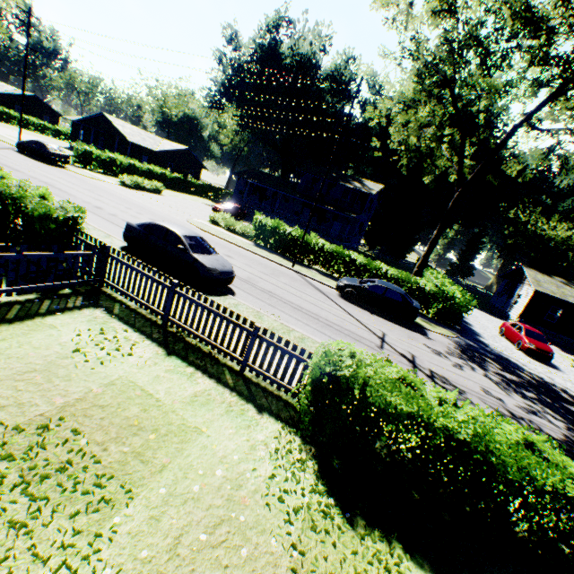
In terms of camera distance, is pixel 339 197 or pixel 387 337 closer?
pixel 387 337

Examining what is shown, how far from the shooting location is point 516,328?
2159 centimetres

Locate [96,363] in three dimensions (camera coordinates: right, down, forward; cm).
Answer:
(-369, 148, 555)

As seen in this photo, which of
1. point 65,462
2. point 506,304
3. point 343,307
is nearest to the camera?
point 65,462

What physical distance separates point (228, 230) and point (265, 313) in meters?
16.1

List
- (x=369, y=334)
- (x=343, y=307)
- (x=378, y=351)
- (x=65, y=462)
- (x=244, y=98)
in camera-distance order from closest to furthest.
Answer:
(x=65, y=462), (x=378, y=351), (x=369, y=334), (x=343, y=307), (x=244, y=98)

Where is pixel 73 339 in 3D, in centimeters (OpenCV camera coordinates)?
(-439, 108, 589)

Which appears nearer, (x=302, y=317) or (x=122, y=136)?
(x=302, y=317)

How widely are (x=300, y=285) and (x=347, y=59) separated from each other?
6754 cm

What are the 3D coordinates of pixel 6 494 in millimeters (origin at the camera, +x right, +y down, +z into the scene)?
(-3174, 2351, 3250)

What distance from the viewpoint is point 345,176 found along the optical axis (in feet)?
140

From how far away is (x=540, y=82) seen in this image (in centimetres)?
1620

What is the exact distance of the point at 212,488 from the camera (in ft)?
13.4

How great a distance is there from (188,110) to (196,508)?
3464 inches

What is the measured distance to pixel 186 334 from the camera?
750cm

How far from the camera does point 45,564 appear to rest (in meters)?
2.84

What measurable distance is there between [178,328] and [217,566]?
5133 mm

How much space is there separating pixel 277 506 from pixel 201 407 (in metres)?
2.14

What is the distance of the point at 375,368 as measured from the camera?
17.6 feet

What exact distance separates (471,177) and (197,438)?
21.9 metres

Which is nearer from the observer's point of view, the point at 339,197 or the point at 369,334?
the point at 369,334

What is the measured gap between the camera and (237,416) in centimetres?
553

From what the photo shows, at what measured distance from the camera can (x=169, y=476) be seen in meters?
4.05
